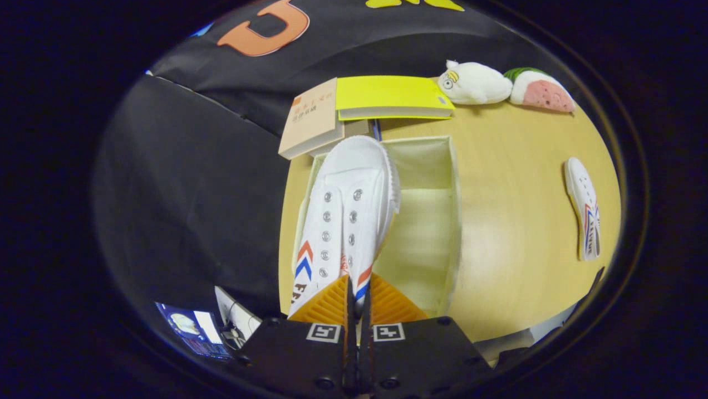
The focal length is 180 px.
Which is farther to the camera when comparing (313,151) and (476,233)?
(313,151)

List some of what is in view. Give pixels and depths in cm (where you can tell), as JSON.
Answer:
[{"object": "tan book", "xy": [310, 118], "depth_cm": 36.7}, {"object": "pale wooden table", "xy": [516, 233]}, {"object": "open cream fabric storage box", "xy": [438, 222], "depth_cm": 29.8}, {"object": "yellow book", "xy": [391, 96], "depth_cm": 32.2}, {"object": "white plush toy", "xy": [475, 82]}]

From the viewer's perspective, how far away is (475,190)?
0.280m

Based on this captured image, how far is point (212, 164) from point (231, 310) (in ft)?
2.258

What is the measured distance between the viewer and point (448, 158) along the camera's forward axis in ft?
0.681

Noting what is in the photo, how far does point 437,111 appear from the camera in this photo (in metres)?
0.322

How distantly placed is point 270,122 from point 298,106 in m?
0.342

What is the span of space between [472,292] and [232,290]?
0.982 metres

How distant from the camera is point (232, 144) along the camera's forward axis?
1.988 feet

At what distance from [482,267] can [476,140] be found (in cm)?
29.7

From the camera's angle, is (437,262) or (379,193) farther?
(437,262)

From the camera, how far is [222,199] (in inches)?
24.25

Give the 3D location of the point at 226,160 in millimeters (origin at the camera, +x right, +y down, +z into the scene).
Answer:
(-541, -192, 603)

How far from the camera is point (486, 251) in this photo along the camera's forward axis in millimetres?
234

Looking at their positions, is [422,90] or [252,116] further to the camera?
[252,116]

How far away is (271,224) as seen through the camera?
2.735 feet

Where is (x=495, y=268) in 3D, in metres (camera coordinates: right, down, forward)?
(0.243, 0.136, 0.214)

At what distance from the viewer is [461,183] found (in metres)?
0.297
